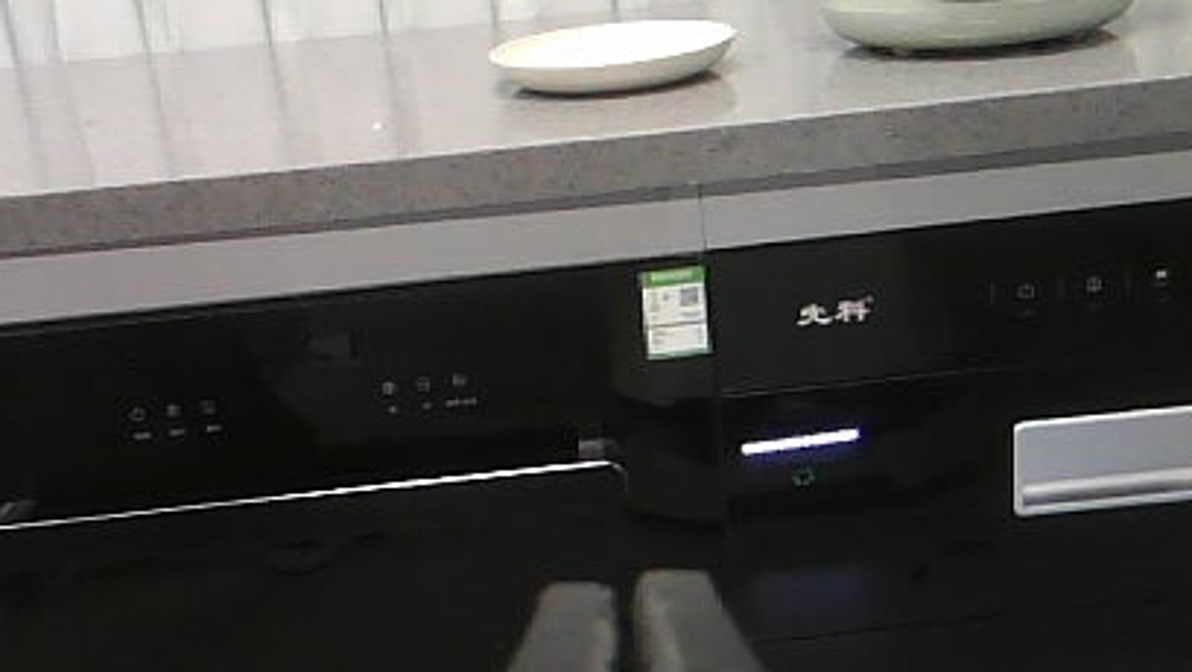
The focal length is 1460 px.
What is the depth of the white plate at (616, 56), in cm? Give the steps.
True span ~ 17.2 cm
Edge pixels: (501, 69), (728, 44)
Span in pixels = sqrt((728 - 501)**2 + (69 - 44)**2) = 228 px
Depth = focal length * true span / span in pixels = 1460 * 17.2 / 228 = 110.1 cm
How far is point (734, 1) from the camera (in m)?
1.531
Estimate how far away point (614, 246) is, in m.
0.993
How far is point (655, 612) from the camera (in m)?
0.110
